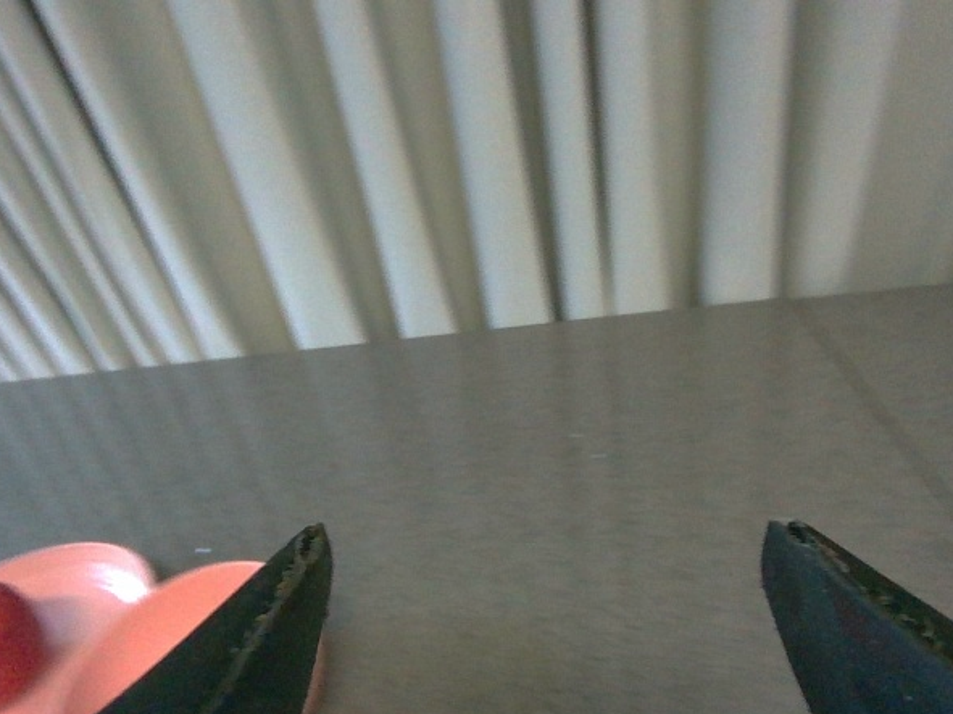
Is the apple on the gripper's right or left side?
left
how far do the fingers have to go forward to get to the apple
(Unit: millimetres) Leave out the unit.
180
